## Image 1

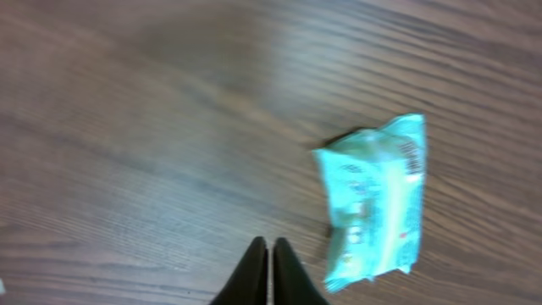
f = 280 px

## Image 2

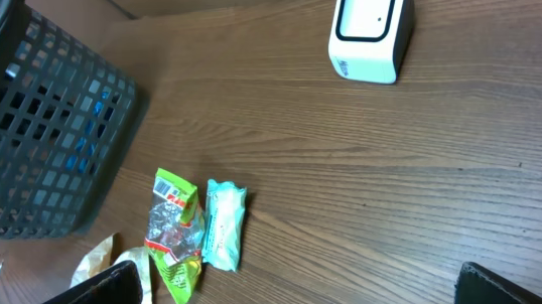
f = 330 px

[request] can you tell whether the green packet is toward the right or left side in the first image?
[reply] right
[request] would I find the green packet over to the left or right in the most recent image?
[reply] left
